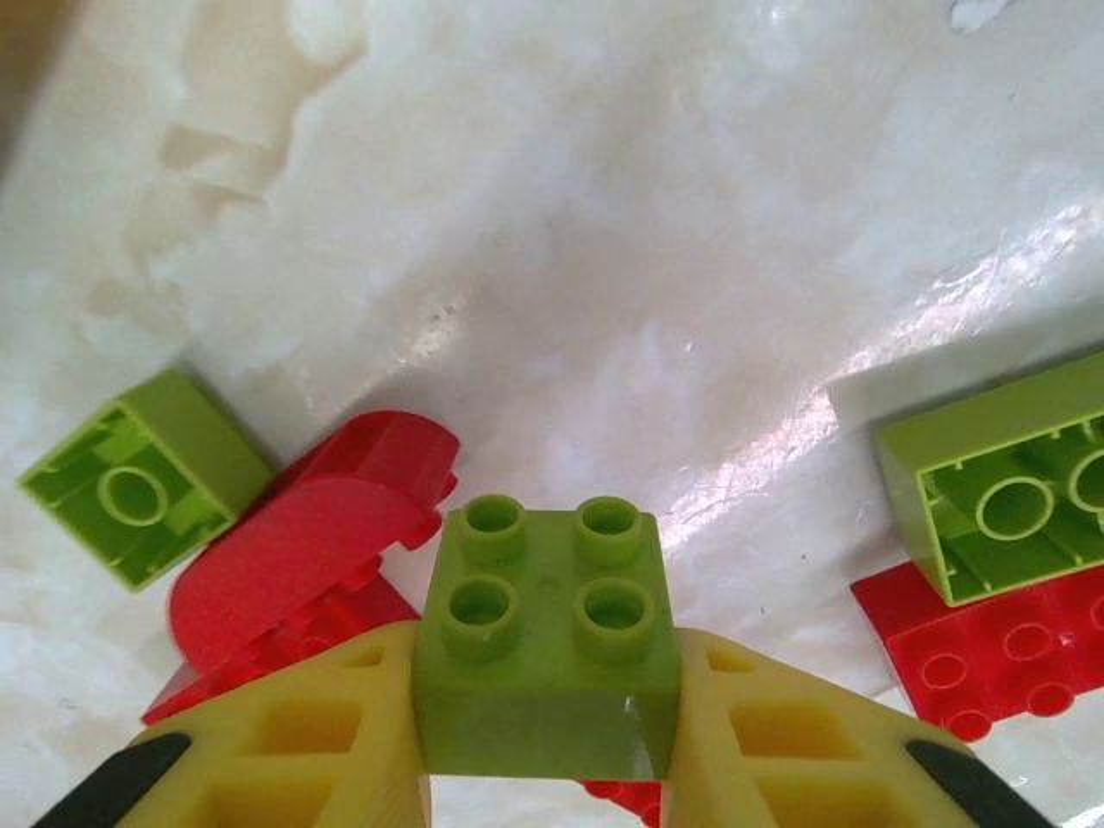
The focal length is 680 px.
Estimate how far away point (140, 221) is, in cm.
13.4
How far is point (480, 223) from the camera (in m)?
0.130
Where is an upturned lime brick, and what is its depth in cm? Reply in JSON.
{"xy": [147, 475], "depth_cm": 13.0}
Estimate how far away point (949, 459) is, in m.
0.119
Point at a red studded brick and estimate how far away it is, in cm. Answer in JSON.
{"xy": [992, 652], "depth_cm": 13.8}
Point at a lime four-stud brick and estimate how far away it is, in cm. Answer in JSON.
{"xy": [544, 630], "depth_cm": 8.2}
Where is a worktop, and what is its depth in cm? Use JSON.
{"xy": [656, 294], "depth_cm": 13.3}
